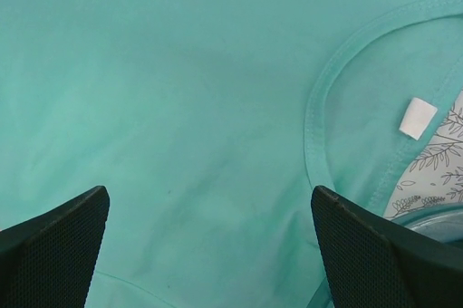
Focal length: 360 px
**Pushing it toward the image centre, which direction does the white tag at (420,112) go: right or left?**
Left

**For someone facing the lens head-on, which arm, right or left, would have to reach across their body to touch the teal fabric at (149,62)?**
Left

